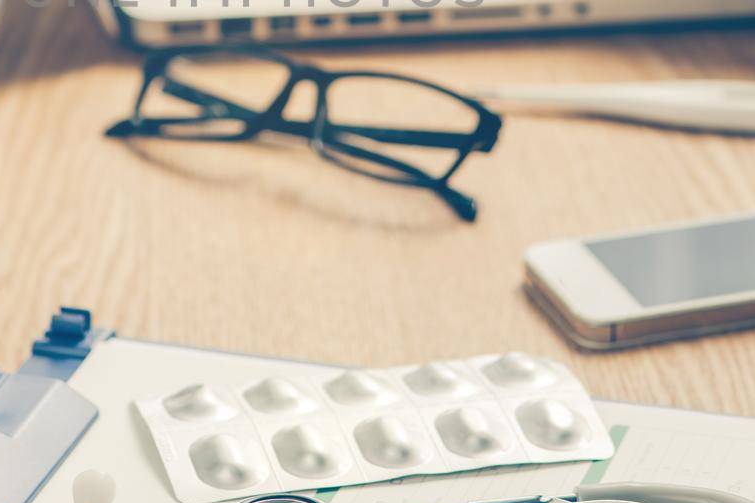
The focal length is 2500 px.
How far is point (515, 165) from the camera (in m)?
0.752
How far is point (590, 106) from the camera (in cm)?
78.2
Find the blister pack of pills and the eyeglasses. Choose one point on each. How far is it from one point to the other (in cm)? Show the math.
Blister pack of pills: pixel (369, 423), depth ≈ 60.9 cm
Eyeglasses: pixel (314, 116), depth ≈ 76.7 cm
Difference across the image ≈ 6.7 cm
Depth difference = 76.7 - 60.9 = 15.8 cm
Total distance = sqrt(difference across the image^2 + depth difference^2) = sqrt(6.7^2 + 15.8^2) = 17.2 cm
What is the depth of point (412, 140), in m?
0.756
